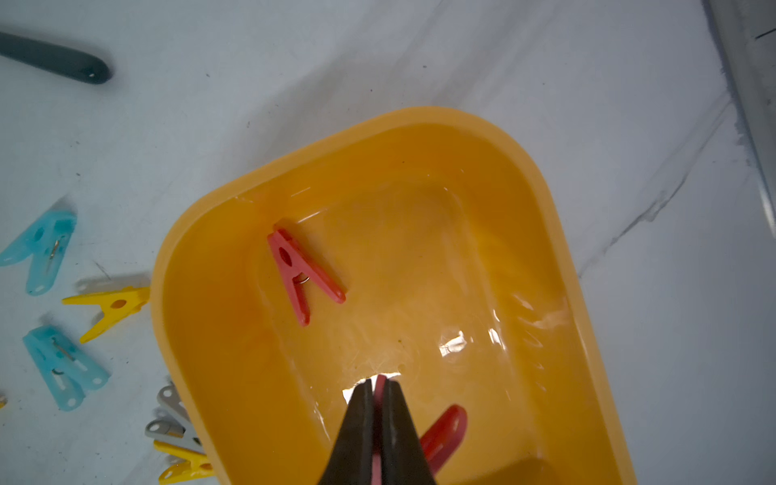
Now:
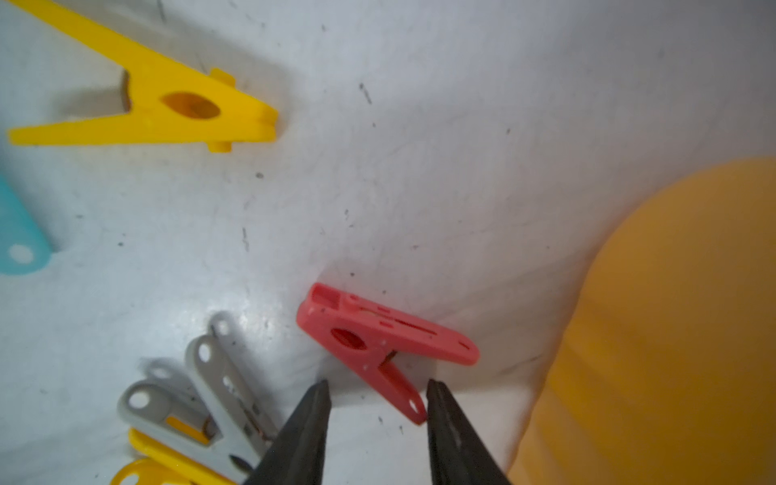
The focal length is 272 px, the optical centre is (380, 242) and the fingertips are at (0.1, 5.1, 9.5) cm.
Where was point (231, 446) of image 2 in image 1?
[191, 433]
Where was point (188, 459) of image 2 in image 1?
[177, 447]
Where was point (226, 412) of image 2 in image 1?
[183, 418]
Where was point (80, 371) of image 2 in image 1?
[133, 425]
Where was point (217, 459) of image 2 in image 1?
[187, 442]
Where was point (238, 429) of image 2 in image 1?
[190, 423]
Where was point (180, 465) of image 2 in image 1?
[176, 451]
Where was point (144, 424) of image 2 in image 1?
[157, 436]
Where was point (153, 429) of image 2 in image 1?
[161, 436]
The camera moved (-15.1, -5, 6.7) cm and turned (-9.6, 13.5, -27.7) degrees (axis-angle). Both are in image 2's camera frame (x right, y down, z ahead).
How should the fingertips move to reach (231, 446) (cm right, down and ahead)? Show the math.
In image 1: (191, 433)
Lens distortion: small
Without the rotation = (191, 433) rotated by (9.6, -13.5, 27.7) degrees = (23, 272)
Parallax in x = 23 − 231 = -208 px
Pixels from centre = 23 − 380 = -357 px
Depth = (focal length × move right − pixels from centre × move ahead) ÷ parallax = (272 × (-15.1) − (-357) × 6.7) ÷ (-208) = (-4107.2 − (-2391.9)) ÷ (-208) = -1715.3 ÷ (-208) = 8.2 cm
Right of the camera ≈ -4.5 cm
Down from the camera ≈ 5.8 cm
From the fingertips = (right, down, depth) − fingertips = (-4.5, 5.8, 8.2) − (0.1, 5.1, 9.5) = (-4.6, 0.7, -1.3) cm
Between the fingers? maybe
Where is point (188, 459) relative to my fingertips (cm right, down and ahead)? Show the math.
In image 1: (177, 447)
Lens distortion: small
Without the rotation = (177, 447) rotated by (9.6, -13.5, 27.7) degrees = (-3, 279)
Parallax in x = -3 − 188 = -191 px
Pixels from centre = -3 − 380 = -383 px
Depth = (focal length × move right − pixels from centre × move ahead) ÷ parallax = (272 × (-15.1) − (-383) × 6.7) ÷ (-191) = (-4107.2 − (-2566.1)) ÷ (-191) = -1541.1 ÷ (-191) = 8.1 cm
Right of the camera ≈ -5.7 cm
Down from the camera ≈ 6.0 cm
From the fingertips = (right, down, depth) − fingertips = (-5.7, 6.0, 8.1) − (0.1, 5.1, 9.5) = (-5.8, 0.9, -1.4) cm
Between the fingers? no
